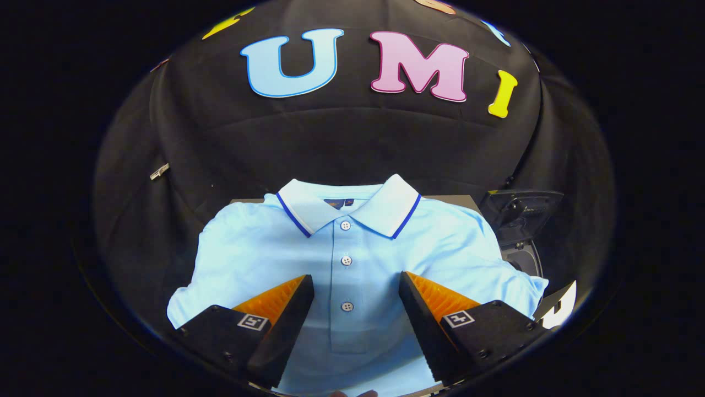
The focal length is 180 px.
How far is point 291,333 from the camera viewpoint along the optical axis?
7.5cm

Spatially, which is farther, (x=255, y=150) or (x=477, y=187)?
(x=477, y=187)

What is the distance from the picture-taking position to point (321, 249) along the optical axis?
0.16 meters

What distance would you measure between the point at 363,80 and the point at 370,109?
4.79 inches

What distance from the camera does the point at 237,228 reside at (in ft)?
0.58

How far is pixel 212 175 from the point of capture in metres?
0.61

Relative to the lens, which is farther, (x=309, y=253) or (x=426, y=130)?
(x=426, y=130)

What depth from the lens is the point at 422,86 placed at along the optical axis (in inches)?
17.91

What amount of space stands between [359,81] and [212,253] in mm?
615

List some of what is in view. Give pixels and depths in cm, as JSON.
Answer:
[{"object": "table", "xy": [462, 198], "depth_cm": 24.5}, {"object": "light-blue short-sleeved polo shirt", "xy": [352, 259], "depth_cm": 15.2}]

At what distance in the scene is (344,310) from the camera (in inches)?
4.63

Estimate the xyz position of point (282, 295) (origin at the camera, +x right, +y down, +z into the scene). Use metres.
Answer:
(-0.049, 0.069, 0.101)

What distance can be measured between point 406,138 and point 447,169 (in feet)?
0.89

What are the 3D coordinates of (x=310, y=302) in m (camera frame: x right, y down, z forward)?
(-0.036, 0.088, 0.121)

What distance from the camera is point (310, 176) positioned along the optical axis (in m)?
0.70

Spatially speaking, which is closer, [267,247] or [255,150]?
[267,247]

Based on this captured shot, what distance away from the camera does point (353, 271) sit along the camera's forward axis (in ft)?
0.47

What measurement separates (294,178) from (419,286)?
68.4 cm
